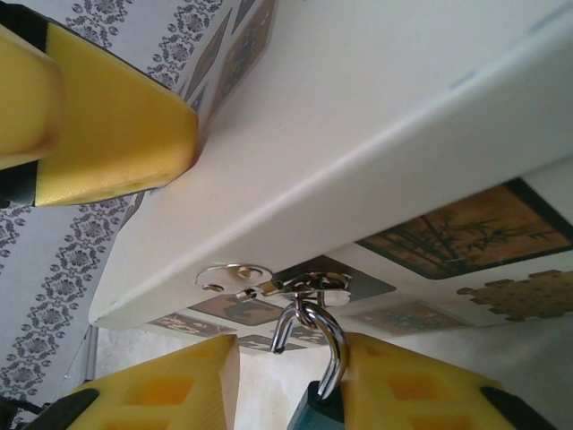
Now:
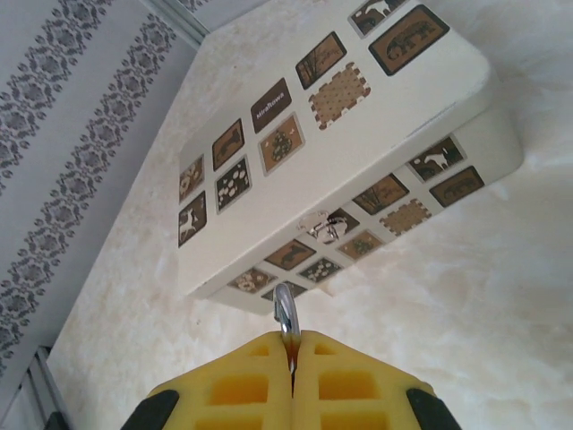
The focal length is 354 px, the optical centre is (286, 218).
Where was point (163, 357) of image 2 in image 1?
hidden
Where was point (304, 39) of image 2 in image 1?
out of view
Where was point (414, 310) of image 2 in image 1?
out of view
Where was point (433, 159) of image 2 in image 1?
out of view
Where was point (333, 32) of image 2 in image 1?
out of view
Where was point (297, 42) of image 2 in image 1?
out of view
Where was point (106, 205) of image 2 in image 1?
hidden
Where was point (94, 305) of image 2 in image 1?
hidden
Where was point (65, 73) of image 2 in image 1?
[121, 13]
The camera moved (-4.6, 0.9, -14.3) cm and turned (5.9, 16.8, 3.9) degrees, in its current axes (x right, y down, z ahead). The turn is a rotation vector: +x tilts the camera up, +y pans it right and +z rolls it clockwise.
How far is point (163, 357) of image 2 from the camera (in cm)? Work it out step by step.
Match in image 1: hidden, so can't triangulate
Estimated depth ≈ 38.6 cm
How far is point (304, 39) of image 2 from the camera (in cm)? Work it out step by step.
Match in image 1: out of view, so can't triangulate
Estimated depth ≈ 28.6 cm
